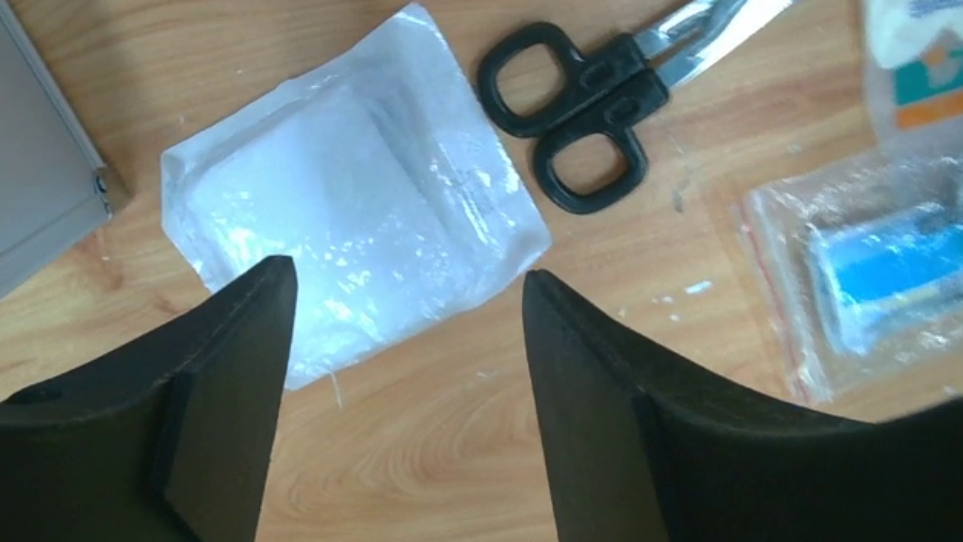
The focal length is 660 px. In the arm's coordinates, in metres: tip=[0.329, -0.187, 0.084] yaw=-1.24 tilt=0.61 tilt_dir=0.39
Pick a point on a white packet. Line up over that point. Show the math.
White packet: at (355, 178)
Spot straight below the gripper: (418, 204)
Gap right in the picture ≈ -0.019 m
Gap up in the picture ≈ 0.009 m
Picture right, in the arm's axes = (cos(yaw), sin(yaw)) = (cos(-1.24), sin(-1.24)) = (0.325, -0.946)
Picture up, in the arm's axes = (-sin(yaw), cos(yaw)) = (0.946, 0.325)
Move = gap right · picture right + gap up · picture up = -0.019 · (0.325, -0.946) + 0.009 · (0.946, 0.325) = (0.002, 0.021) m
Target = tip + move = (0.329, -0.187) + (0.002, 0.021) = (0.331, -0.166) m
Length of the move = √(0.002² + 0.021²) = 0.021 m
Already lined up (within 0.02 m)? 0.021 ≥ 0.02, so no
